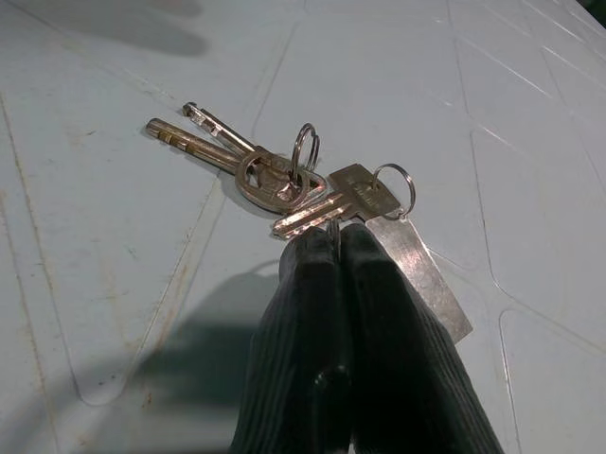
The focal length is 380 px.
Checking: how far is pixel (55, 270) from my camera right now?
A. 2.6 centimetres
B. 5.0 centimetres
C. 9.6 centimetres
C
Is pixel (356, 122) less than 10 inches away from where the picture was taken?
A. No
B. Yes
B
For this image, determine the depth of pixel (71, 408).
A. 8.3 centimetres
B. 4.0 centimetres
A
